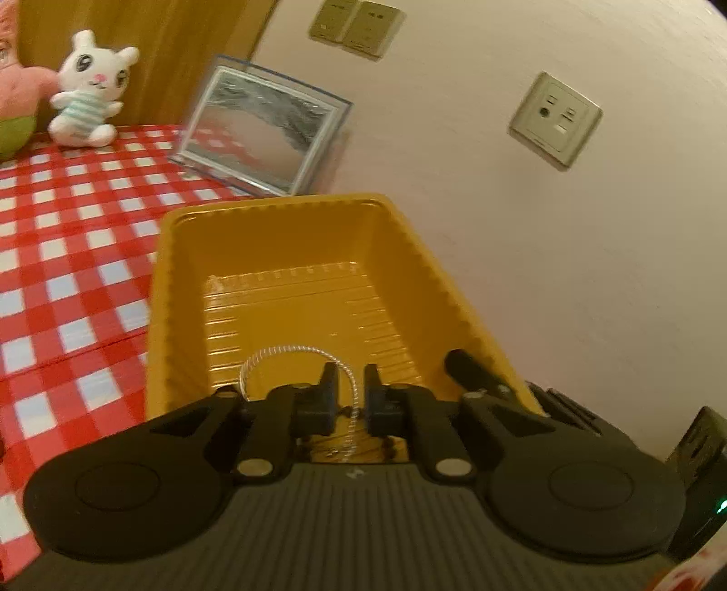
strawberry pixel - not in view
table pixel - (68, 273)
pixel of the tray - (291, 255)
